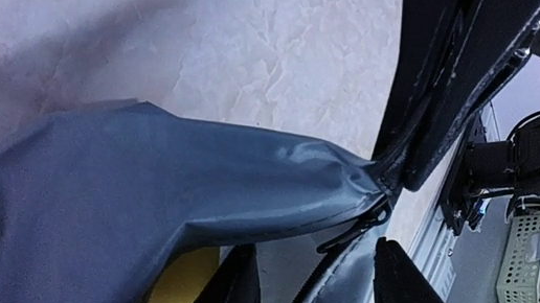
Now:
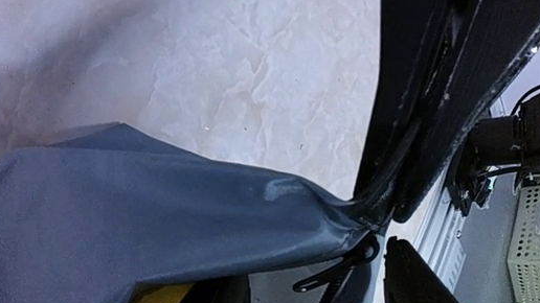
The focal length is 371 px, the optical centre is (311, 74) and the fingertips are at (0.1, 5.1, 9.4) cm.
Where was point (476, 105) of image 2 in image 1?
[478, 83]
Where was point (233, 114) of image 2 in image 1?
[248, 109]
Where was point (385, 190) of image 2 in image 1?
[400, 155]
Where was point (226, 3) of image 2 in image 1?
[248, 8]
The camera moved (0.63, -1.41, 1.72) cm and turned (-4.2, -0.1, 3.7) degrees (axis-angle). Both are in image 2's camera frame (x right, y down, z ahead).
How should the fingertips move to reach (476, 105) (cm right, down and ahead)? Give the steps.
In image 1: (478, 83)
Lens distortion: noticeable, but triangulation still works here
With the camera's turn undone = (478, 83) rotated by (4.2, 0.1, -3.7) degrees = (478, 45)
Shift in y = 45 − 105 = -60 px
Pixels from centre = 45 − 74 = -29 px
Depth = (focal length × move down − pixels from centre × move ahead) ÷ shift = (371 × (-1.41) − (-29) × 1.72) ÷ (-60) = (-523.11 − (-49.88)) ÷ (-60) = -473.23 ÷ (-60) = 7.9 cm
Right of the camera ≈ 3.8 cm
Down from the camera ≈ 0.7 cm
From the fingertips = (right, down, depth) − fingertips = (3.8, 0.7, 7.9) − (0.1, 5.1, 9.4) = (3.7, -4.4, -1.5) cm
Between the fingers? no
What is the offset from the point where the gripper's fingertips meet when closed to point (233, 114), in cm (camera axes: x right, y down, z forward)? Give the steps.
In image 1: (248, 109)
Lens distortion: small
With the camera's turn undone = (248, 109) rotated by (4.2, 0.1, -3.7) degrees = (250, 86)
Shift in y = 86 − 114 = -28 px
Pixels from centre = 86 − 74 = 12 px
Depth = (focal length × move down − pixels from centre × move ahead) ÷ shift = (371 × (-1.41) − 12 × 1.72) ÷ (-28) = (-523.11 − 20.64) ÷ (-28) = -543.75 ÷ (-28) = 19.4 cm
Right of the camera = (x − centre x) × depth ÷ focal length = (233 − 311) × 19.4 ÷ 371 = -4.1 cm
Down from the camera = (y − centre y) × depth ÷ focal length = (114 − 74) × 19.4 ÷ 371 = 2.1 cm
From the fingertips = (right, down, depth) − fingertips = (-4.1, 2.1, 19.4) − (0.1, 5.1, 9.4) = (-4.2, -3.0, 10.0) cm
Between the fingers? no
